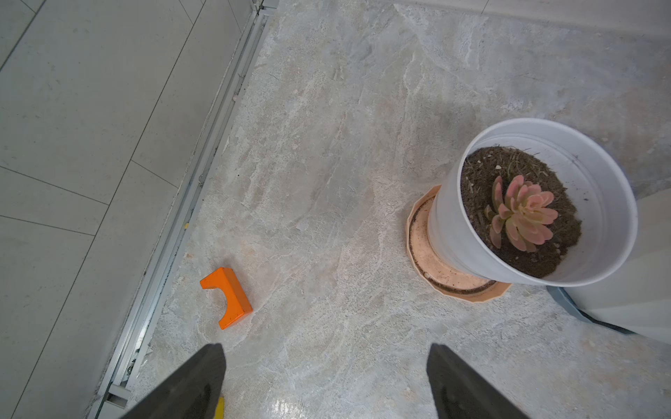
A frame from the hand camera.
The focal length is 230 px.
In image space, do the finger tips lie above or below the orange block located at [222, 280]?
In the photo, the finger tips are below the orange block located at [222, 280].

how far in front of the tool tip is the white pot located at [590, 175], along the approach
Around 5.1 inches forward.

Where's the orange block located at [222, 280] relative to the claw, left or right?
Pretty sure it's left.

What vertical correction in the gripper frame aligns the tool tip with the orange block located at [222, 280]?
You'd move 3.5 inches down.

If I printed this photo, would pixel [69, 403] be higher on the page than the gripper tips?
No.

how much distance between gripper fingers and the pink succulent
8.0 inches away.

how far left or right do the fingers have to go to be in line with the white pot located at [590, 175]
Approximately 8.8 inches right.

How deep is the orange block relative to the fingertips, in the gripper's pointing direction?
Estimated 5.8 inches.

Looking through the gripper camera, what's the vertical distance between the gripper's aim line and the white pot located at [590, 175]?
Moving 1.2 inches up aligns it.

